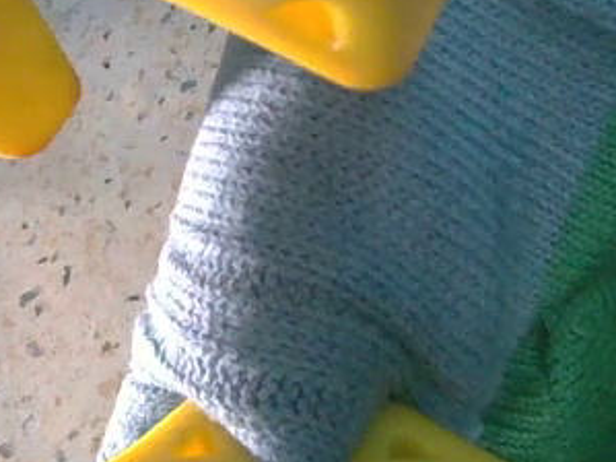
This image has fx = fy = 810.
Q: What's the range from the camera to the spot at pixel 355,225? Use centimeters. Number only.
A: 8.2
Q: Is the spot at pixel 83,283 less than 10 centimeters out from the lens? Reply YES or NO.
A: NO
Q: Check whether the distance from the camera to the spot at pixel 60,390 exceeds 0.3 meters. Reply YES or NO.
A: NO
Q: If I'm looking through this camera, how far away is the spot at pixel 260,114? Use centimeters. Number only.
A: 8.4
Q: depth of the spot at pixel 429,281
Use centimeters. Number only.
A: 8.4
